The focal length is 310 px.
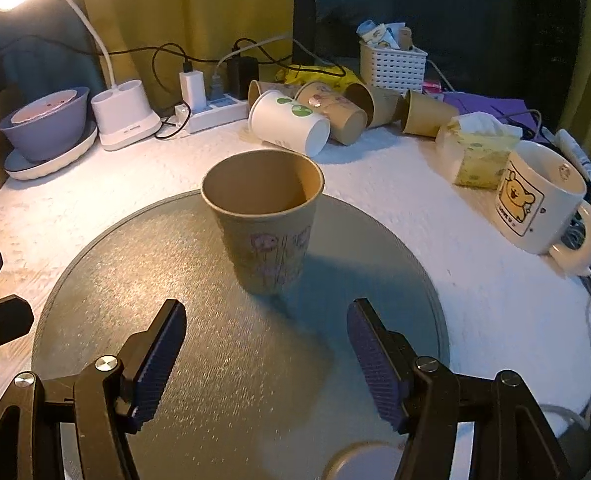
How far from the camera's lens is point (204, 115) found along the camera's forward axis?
0.407 metres

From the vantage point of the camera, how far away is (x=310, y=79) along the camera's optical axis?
0.434 metres

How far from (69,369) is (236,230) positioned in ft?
0.516

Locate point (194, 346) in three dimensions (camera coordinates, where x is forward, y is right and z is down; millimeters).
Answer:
(182, -65, 70)

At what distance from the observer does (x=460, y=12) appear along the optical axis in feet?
2.019

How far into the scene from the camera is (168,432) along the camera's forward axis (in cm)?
13.9

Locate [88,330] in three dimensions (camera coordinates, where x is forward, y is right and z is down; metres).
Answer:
(0.179, -0.150, 0.070)

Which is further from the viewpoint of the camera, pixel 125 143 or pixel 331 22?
pixel 331 22

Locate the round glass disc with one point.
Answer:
[221, 369]

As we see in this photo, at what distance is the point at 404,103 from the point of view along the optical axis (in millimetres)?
406

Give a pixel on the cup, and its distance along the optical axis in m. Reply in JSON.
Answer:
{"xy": [266, 220], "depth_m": 0.156}

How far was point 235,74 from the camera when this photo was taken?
1.360 ft

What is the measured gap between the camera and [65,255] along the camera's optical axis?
23.1 centimetres

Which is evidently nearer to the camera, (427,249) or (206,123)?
(427,249)

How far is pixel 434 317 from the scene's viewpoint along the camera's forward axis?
0.202 m

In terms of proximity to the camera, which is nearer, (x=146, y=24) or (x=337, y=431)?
(x=337, y=431)

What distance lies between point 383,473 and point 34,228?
1.280 ft

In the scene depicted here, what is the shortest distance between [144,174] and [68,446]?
30.8 cm

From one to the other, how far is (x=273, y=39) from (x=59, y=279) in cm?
42.7
